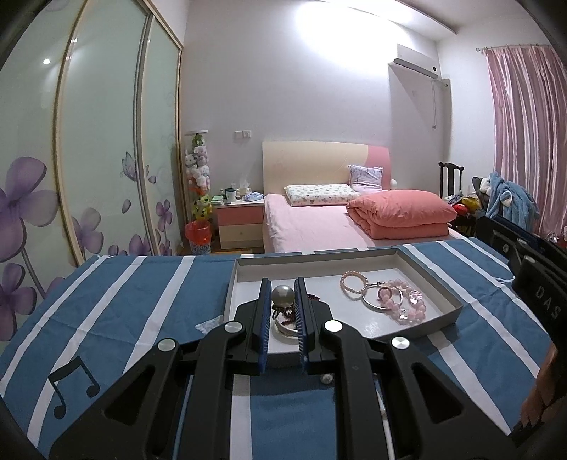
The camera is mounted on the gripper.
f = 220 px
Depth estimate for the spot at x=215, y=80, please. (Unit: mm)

~1800 millimeters

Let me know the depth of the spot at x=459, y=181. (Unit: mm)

~2042 millimeters

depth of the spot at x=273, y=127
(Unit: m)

~2.065 meters

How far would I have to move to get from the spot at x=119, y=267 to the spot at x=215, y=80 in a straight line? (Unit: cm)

~218.8 centimeters

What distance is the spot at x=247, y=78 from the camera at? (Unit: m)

~1.842 meters

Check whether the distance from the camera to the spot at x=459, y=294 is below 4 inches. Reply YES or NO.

NO

